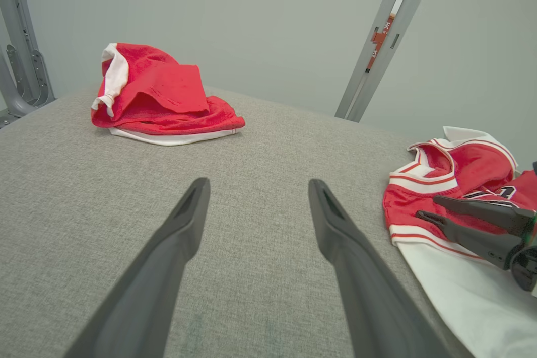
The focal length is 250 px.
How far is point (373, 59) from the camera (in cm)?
65.1
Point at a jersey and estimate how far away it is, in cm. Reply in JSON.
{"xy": [463, 166], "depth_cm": 32.8}
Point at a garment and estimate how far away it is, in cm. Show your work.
Location: (151, 102)
Edge pixels: (102, 84), (235, 112)
Apparent span = sqrt((235 - 102)**2 + (112 - 84)**2) = 136 px
True span ~ 16.3 cm
Distance from the camera = focal length * true span / apparent span = 250 * 16.3 / 136 = 30.0 cm
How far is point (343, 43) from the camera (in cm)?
64.0
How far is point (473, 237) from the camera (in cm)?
21.1
